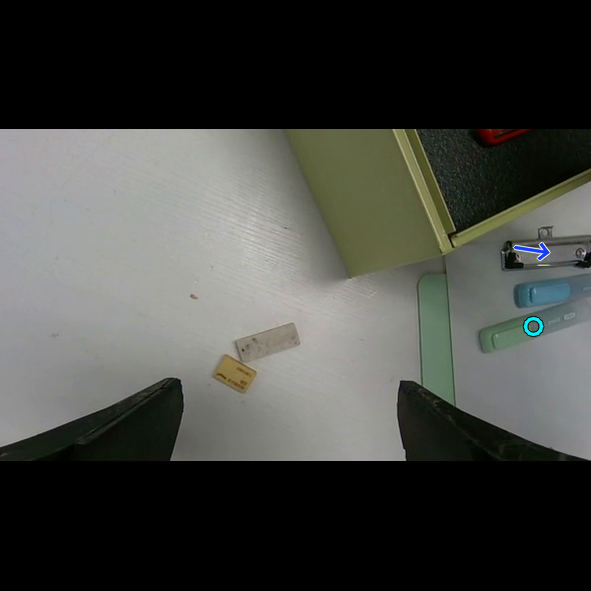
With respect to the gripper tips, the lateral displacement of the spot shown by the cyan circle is 22.8 centimetres to the right.
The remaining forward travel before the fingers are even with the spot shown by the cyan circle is 17.1 centimetres.
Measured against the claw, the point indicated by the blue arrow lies right.
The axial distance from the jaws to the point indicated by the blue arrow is 23.1 centimetres.
